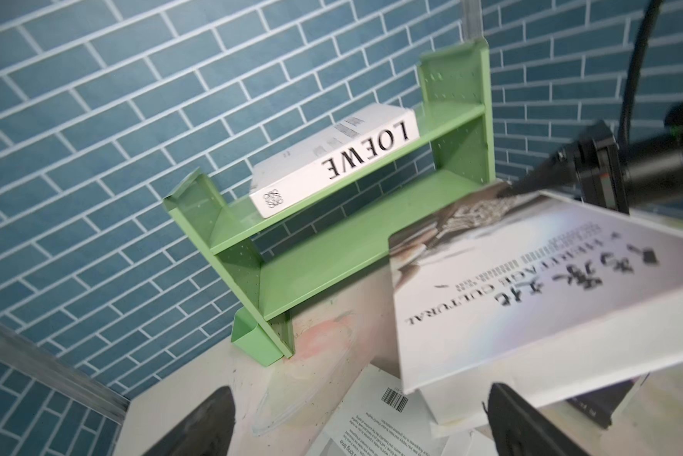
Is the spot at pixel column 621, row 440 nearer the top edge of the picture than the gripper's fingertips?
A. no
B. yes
A

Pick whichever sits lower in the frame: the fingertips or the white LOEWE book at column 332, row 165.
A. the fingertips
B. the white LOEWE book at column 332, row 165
A

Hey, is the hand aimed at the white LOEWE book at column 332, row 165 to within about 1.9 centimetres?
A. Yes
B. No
B

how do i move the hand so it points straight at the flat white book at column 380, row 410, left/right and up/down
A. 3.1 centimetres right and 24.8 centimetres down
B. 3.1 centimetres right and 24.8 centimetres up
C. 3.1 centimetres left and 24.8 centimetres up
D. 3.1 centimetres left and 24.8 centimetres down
A

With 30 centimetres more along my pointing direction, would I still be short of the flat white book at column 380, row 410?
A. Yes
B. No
B

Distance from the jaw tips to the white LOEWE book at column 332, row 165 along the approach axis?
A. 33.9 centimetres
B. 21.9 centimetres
A

